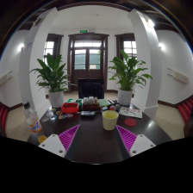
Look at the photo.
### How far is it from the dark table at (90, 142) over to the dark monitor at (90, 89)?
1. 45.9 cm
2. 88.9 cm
2. 88.9 cm

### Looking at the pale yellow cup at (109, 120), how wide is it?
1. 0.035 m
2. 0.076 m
2. 0.076 m

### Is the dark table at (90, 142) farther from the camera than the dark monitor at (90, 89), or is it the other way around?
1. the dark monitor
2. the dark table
1. the dark monitor

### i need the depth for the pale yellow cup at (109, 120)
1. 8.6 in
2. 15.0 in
2. 15.0 in

